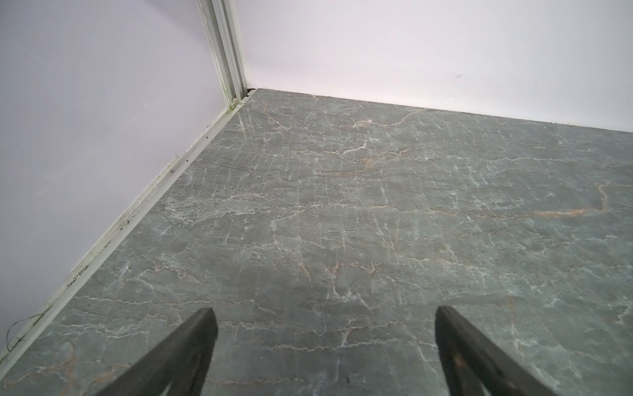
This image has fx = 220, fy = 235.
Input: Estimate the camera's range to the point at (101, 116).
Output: ~22.4 cm
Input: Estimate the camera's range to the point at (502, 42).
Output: ~32.3 cm
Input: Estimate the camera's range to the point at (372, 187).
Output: ~25.9 cm
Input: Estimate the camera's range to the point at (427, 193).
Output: ~25.3 cm
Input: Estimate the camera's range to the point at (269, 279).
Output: ~19.0 cm
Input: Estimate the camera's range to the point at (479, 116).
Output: ~35.9 cm
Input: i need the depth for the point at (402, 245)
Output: ~21.1 cm
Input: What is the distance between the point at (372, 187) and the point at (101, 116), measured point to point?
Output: ~29.2 cm
